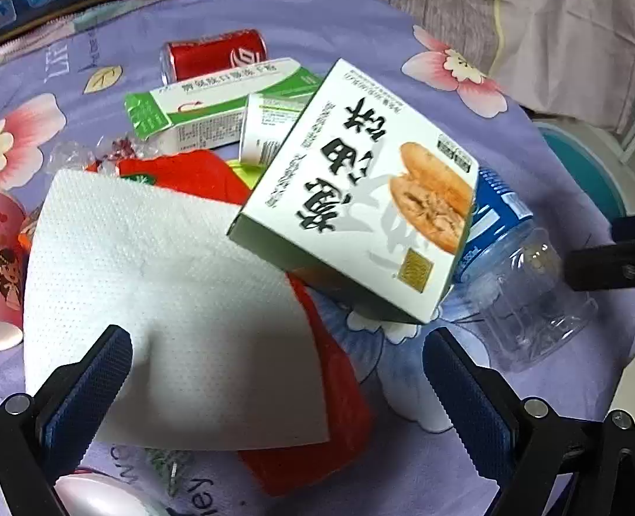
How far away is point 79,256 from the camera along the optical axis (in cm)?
13.2

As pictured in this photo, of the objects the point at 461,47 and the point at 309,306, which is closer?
the point at 309,306

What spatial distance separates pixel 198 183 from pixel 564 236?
0.968 feet

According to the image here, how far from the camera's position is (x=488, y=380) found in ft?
0.266

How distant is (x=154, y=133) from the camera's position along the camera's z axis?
0.712 ft

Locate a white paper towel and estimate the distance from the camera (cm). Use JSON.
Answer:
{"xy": [167, 296], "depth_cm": 14.1}

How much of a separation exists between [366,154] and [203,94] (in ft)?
0.550

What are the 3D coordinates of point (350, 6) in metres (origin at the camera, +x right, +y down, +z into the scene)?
(0.056, -0.347, 0.414)

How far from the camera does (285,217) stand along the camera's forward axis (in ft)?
0.455

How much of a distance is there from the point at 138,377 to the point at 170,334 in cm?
2.2

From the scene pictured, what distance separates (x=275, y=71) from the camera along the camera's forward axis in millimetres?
285

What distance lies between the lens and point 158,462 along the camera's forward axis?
14.2 centimetres

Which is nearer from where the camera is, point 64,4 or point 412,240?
point 412,240

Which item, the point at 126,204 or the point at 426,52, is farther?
the point at 426,52

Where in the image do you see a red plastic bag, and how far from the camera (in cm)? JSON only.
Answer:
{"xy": [348, 416], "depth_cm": 15.5}

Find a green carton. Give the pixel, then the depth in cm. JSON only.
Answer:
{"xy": [214, 109], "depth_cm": 23.8}

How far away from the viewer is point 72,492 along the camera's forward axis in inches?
4.50

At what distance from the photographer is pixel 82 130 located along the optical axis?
26.2cm

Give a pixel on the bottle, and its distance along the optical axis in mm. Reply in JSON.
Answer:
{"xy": [519, 284], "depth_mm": 231}

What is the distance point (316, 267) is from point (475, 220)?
10.0 centimetres

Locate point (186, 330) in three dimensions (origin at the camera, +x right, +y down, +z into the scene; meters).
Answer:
(-0.052, 0.030, 0.136)

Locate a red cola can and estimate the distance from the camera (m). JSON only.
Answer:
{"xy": [214, 53], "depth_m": 0.274}
